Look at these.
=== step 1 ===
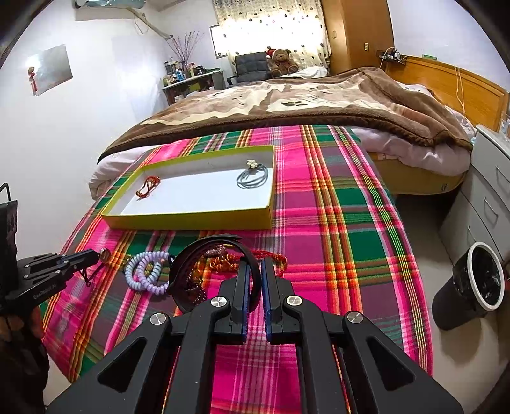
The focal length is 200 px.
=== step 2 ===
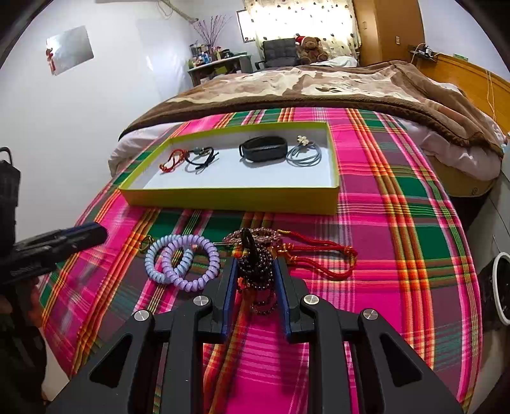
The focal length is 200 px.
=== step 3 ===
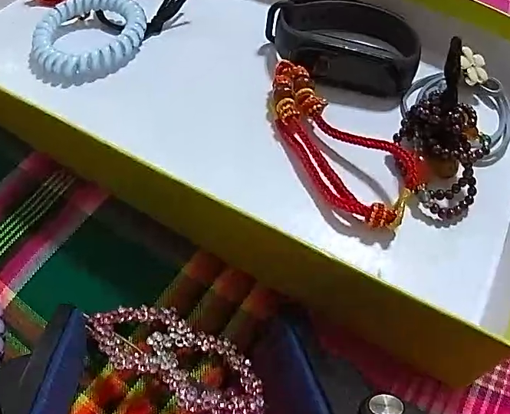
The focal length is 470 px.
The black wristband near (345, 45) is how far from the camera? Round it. about 17cm
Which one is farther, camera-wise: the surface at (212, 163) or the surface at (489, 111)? the surface at (489, 111)
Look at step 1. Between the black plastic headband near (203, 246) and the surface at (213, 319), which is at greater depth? the black plastic headband near (203, 246)
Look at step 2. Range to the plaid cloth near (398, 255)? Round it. about 13cm
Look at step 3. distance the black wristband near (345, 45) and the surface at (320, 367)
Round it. about 12cm
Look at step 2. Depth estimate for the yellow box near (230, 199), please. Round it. about 19cm
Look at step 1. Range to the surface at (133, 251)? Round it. about 23cm
